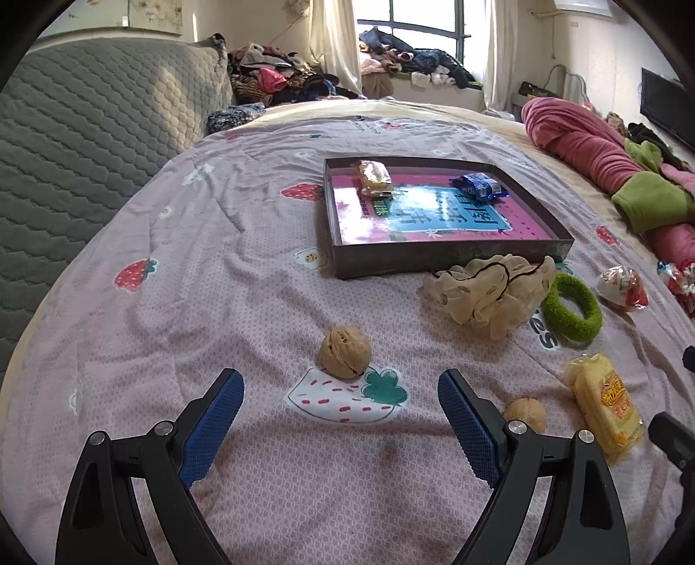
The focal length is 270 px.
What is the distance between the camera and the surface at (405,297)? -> Around 0.224 metres
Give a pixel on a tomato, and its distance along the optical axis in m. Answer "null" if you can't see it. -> null
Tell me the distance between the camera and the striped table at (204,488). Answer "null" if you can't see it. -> null
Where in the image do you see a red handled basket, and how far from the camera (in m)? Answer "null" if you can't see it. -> null
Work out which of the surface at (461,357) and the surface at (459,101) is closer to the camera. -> The surface at (461,357)
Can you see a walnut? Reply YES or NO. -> YES
